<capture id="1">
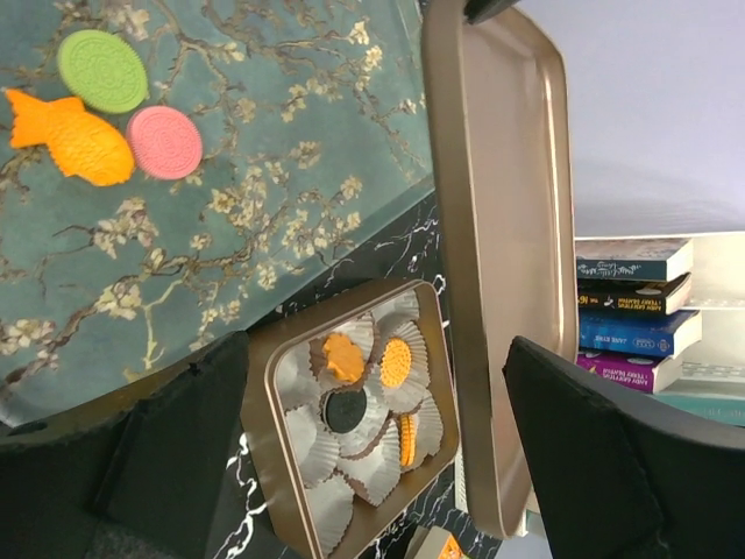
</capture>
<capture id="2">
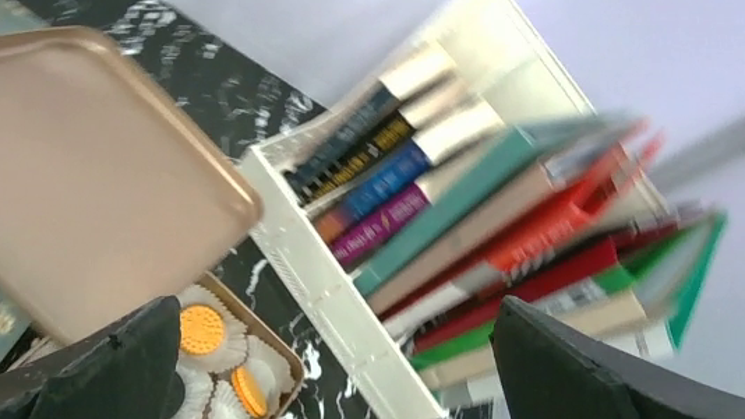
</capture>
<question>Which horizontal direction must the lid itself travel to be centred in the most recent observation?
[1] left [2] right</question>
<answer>2</answer>
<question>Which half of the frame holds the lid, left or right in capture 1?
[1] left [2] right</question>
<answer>2</answer>
